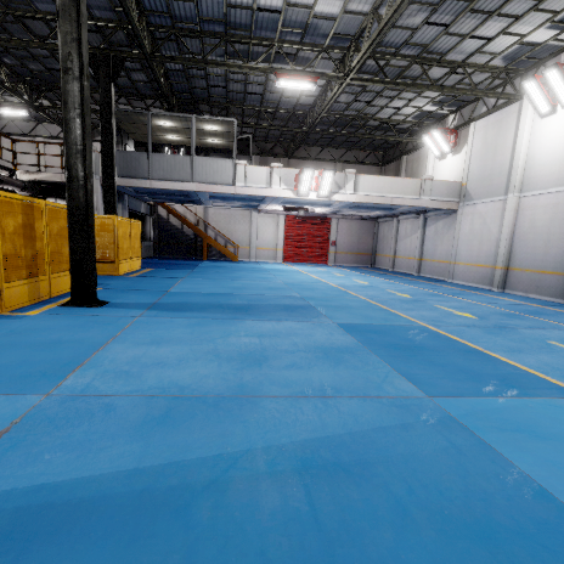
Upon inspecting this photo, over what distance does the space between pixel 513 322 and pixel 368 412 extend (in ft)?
24.5

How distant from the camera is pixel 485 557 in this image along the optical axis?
6.45ft

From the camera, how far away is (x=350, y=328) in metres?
7.68

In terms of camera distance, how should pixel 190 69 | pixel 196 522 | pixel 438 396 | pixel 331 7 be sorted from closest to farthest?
pixel 196 522, pixel 438 396, pixel 331 7, pixel 190 69

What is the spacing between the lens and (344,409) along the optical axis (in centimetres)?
379

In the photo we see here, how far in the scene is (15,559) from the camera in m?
1.75

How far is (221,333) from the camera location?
6651mm

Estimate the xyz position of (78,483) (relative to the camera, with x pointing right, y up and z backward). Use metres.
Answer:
(-1.32, -1.31, -2.37)

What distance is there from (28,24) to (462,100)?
19.6 meters

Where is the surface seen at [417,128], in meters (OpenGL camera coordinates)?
(8.59, 9.59, -26.11)

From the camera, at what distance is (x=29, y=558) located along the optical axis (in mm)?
1764

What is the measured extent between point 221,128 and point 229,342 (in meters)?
17.1

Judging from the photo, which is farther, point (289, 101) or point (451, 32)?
point (289, 101)

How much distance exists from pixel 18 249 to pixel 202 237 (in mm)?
20944

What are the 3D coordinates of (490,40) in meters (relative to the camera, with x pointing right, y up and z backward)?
(7.48, 8.55, -15.16)

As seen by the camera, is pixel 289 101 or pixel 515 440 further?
pixel 289 101

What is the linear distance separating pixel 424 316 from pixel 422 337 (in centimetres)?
251

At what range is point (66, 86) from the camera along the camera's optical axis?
8.02 meters

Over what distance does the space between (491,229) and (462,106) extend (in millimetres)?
7506

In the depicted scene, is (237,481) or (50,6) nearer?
(237,481)

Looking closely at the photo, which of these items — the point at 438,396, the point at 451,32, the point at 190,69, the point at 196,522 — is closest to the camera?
the point at 196,522

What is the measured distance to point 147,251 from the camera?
28392 mm

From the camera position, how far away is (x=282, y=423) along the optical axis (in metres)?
3.39
